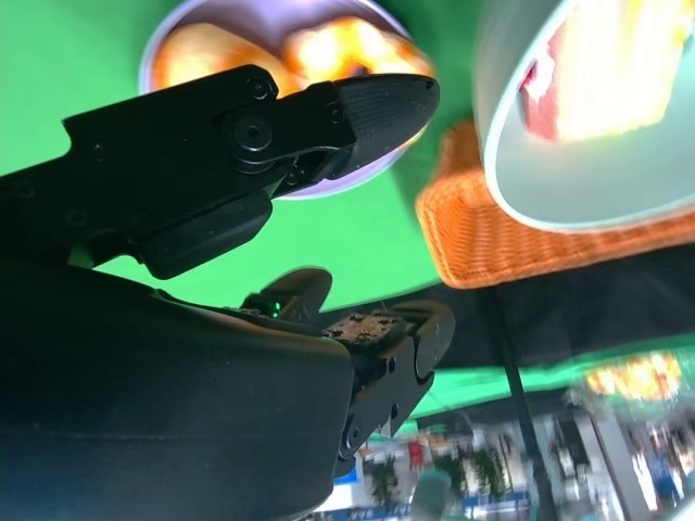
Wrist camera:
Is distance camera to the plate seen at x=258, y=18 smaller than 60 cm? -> Yes
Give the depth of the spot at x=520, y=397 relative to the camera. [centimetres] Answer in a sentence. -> In this image, the depth of the spot at x=520, y=397 is roughly 78.2 cm.
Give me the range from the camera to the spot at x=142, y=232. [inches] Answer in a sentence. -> The range from the camera to the spot at x=142, y=232 is 2.7 in.
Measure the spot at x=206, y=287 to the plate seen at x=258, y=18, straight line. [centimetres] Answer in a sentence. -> Taking depth into account, the spot at x=206, y=287 and the plate seen at x=258, y=18 are 37.8 cm apart.
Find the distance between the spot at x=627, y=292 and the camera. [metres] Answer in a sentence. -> The distance from the camera to the spot at x=627, y=292 is 0.817 m.
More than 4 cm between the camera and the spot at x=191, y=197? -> Yes
